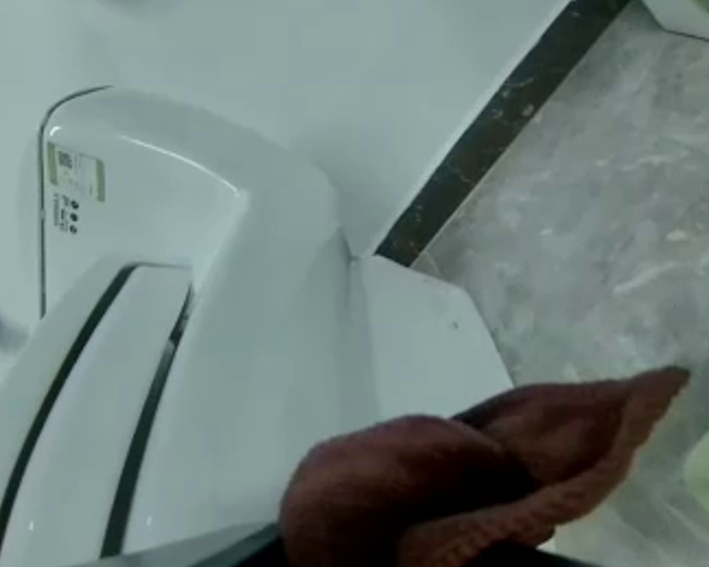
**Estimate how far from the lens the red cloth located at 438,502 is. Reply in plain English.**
7.6 cm from the camera.

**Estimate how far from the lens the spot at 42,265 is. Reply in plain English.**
33.5 cm from the camera.

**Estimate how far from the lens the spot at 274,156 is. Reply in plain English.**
37.6 cm from the camera.

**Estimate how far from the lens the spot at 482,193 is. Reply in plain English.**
67.2 cm from the camera.

